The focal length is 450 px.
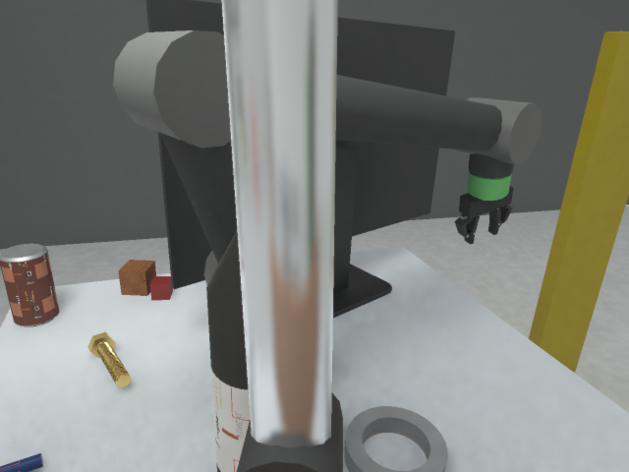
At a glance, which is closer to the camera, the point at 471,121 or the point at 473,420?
the point at 473,420

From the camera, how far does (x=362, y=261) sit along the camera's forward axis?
1.014 metres

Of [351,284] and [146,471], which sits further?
[351,284]

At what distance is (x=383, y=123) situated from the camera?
0.527m

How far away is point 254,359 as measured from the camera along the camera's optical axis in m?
0.275

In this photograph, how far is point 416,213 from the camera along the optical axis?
99.2 cm

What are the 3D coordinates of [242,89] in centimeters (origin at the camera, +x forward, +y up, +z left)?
(21.6, 7.0, 3.5)

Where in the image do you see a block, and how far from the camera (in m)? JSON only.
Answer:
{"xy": [137, 277], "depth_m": 0.821}

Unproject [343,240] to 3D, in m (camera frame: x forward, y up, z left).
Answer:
(0.821, -0.008, -0.053)

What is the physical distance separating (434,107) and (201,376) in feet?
1.576

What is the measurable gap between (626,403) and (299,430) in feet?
6.879

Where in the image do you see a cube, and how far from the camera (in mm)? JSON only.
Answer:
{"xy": [161, 288], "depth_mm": 813}

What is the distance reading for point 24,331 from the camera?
2.346ft

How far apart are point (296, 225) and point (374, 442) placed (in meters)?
0.398

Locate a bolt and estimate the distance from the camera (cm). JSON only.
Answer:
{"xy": [109, 358], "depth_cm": 62.2}

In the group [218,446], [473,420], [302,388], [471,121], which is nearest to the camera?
[302,388]

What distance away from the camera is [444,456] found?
48.8 centimetres

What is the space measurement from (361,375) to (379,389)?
0.124 feet

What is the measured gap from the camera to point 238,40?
0.208 metres

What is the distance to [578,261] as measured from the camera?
1752mm
